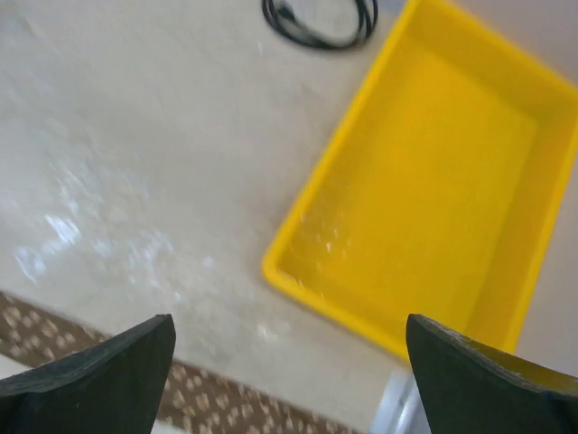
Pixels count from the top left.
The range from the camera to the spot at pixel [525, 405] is 2.7 in.
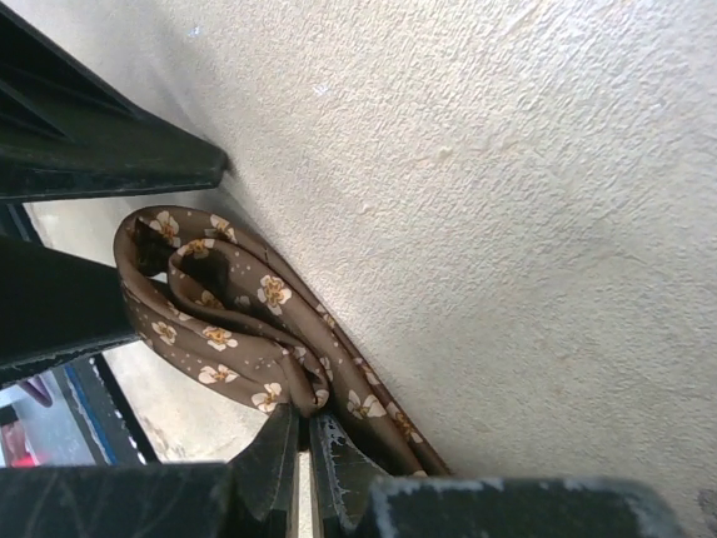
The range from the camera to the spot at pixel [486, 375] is 4.2 in.
